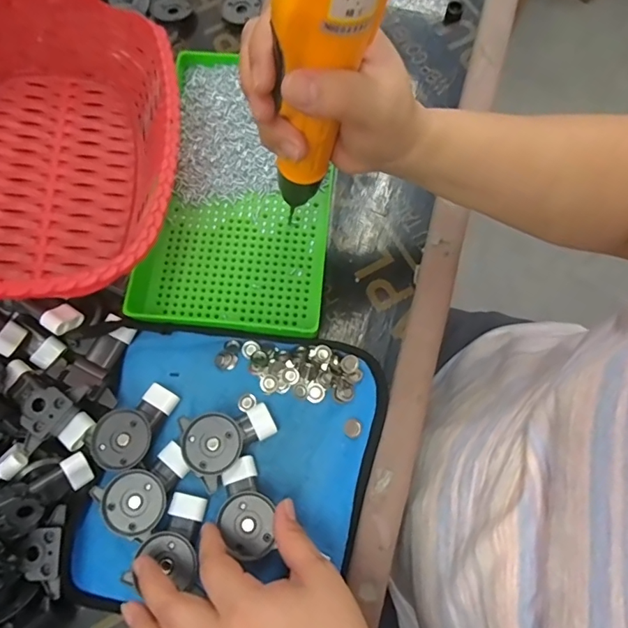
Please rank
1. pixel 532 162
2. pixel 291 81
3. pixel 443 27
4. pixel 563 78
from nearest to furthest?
1. pixel 291 81
2. pixel 532 162
3. pixel 443 27
4. pixel 563 78

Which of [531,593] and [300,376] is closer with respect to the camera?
[531,593]

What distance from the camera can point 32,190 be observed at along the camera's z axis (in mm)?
367

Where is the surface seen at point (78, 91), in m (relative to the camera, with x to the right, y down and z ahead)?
(-0.211, -0.199, 0.418)

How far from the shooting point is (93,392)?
1.135 feet

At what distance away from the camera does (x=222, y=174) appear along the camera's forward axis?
1.313ft

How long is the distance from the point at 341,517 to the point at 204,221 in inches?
10.12

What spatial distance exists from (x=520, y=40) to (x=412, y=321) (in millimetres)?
1481

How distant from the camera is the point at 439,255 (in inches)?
15.26

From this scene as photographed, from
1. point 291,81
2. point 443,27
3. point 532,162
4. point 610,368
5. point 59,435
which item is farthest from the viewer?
point 443,27

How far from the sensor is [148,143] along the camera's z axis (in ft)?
1.32

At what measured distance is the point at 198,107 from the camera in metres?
0.41

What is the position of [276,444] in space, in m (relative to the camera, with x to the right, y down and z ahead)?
(-0.028, 0.098, 0.353)

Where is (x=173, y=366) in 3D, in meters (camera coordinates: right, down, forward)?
(-0.112, 0.042, 0.372)

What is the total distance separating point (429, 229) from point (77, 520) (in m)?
0.35

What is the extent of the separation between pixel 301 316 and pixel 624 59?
5.499 ft

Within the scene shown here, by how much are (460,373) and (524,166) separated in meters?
0.22

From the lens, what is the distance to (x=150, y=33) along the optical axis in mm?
382

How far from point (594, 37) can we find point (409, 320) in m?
1.59

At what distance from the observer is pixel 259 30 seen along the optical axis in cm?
20.9

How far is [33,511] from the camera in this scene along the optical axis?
314mm

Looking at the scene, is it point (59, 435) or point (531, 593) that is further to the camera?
point (59, 435)

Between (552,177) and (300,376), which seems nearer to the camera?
(552,177)
